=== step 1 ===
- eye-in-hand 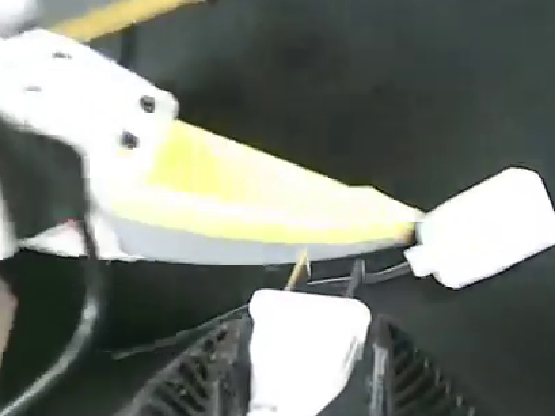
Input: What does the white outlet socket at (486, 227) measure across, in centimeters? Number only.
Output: 3.3
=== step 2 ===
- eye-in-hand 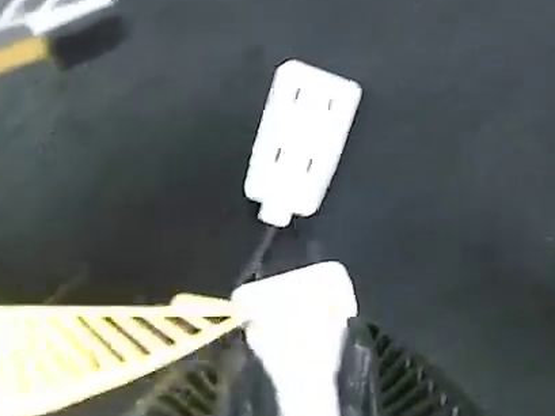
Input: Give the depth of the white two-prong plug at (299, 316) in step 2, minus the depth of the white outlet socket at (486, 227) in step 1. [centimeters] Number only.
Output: -10.6
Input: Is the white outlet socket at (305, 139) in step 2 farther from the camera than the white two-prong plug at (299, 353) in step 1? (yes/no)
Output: yes
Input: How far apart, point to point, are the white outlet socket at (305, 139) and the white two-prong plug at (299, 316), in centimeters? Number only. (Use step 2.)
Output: 11.6
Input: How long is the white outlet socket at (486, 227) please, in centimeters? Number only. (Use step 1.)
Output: 5.8
